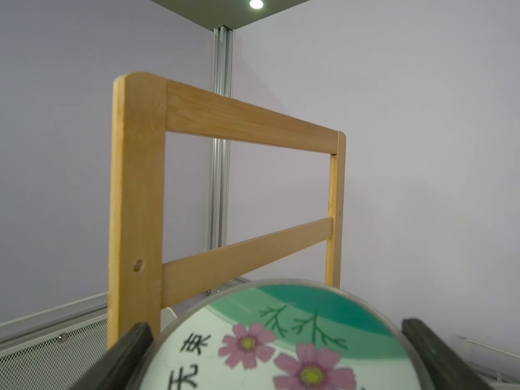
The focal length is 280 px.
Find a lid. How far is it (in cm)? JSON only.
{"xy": [284, 356], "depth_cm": 8.0}
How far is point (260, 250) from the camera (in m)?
0.188
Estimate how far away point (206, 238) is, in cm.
65.7
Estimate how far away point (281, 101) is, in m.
0.567
